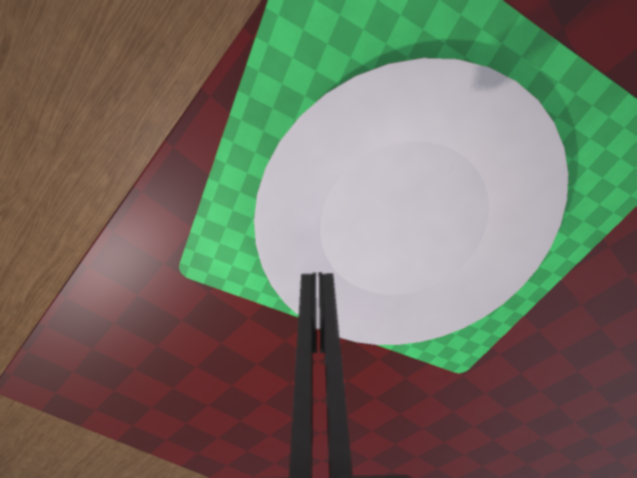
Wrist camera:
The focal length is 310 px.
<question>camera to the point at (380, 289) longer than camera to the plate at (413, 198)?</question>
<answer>Yes.</answer>
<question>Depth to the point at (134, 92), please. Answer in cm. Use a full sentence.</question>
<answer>The range from the camera to the point at (134, 92) is 102.5 cm.</answer>
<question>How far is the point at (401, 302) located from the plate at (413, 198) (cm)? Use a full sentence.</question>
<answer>The distance separating the point at (401, 302) and the plate at (413, 198) is roughly 10.0 cm.</answer>
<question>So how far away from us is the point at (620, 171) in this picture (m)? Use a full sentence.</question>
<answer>The z-distance from the camera to the point at (620, 171) is 0.238 m.</answer>
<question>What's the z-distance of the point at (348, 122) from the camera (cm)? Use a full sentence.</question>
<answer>From where the picture was taken, the point at (348, 122) is about 20.5 cm away.</answer>
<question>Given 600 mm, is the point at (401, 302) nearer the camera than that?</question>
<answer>Yes.</answer>
